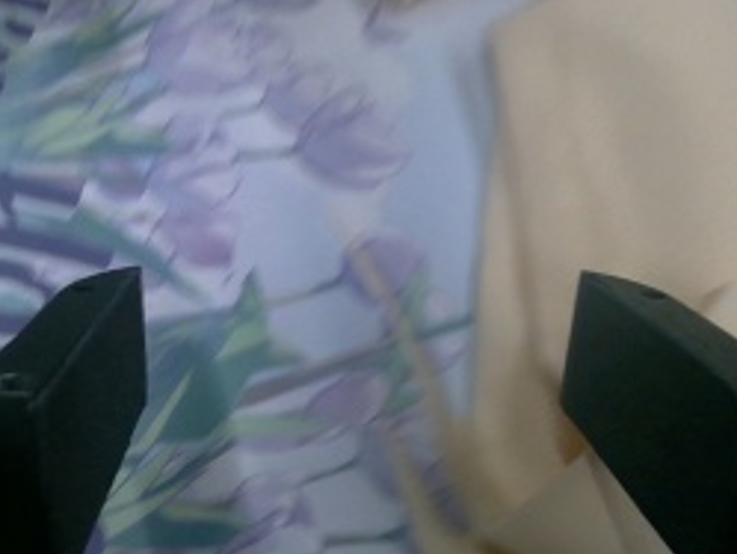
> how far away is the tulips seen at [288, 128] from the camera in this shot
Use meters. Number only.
0.141
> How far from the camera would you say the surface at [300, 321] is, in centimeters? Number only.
12.6
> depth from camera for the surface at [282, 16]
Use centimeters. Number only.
15.2
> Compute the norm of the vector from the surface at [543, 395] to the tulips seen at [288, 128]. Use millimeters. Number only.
76
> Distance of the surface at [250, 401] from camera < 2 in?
no
